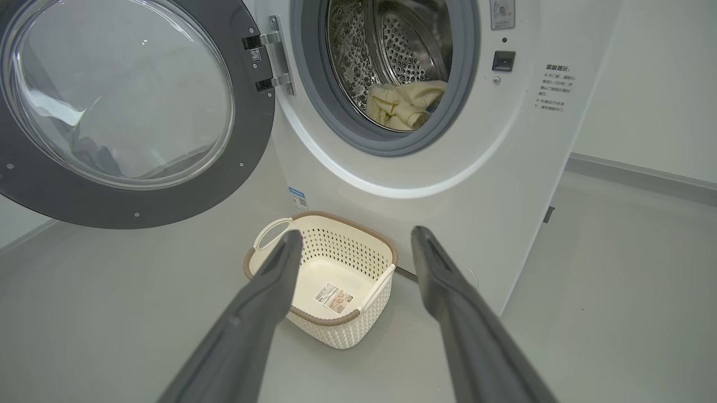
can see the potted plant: no
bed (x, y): bed not found
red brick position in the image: not in view
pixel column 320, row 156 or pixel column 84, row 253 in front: pixel column 320, row 156
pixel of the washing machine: column 437, row 185
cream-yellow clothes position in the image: column 405, row 103
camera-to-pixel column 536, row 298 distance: 58.5 cm
